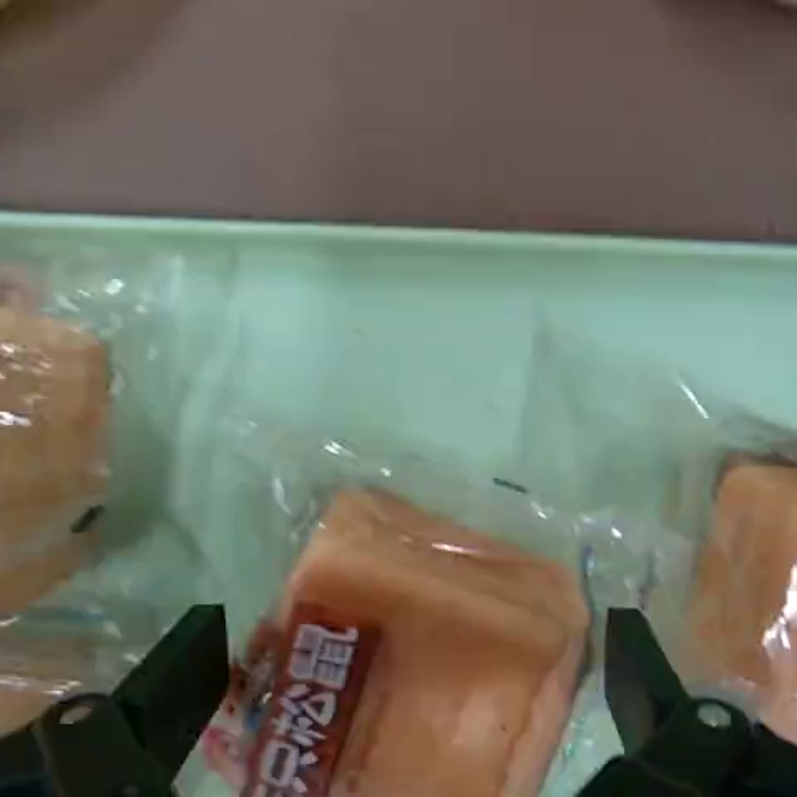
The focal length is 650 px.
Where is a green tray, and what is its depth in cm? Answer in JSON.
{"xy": [364, 331], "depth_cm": 17.4}
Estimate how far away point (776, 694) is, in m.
0.144
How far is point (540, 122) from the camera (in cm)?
16.9
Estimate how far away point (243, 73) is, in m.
0.167
